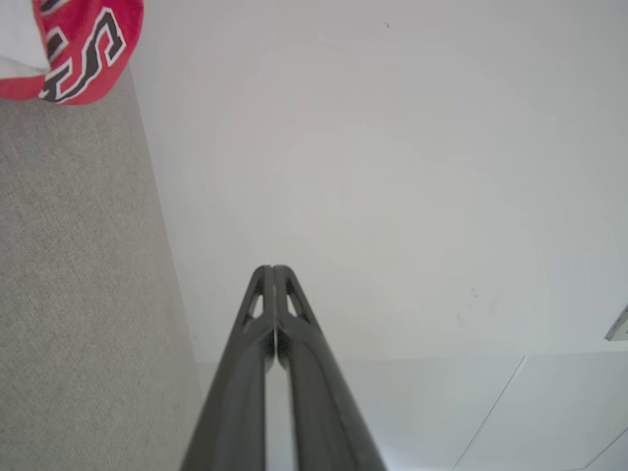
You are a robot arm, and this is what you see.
Question: please estimate depth for the garment
Measure in cm.
Answer: 15.6 centimeters

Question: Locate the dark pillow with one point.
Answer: I can't answer that: there isn't a dark pillow in the photo.

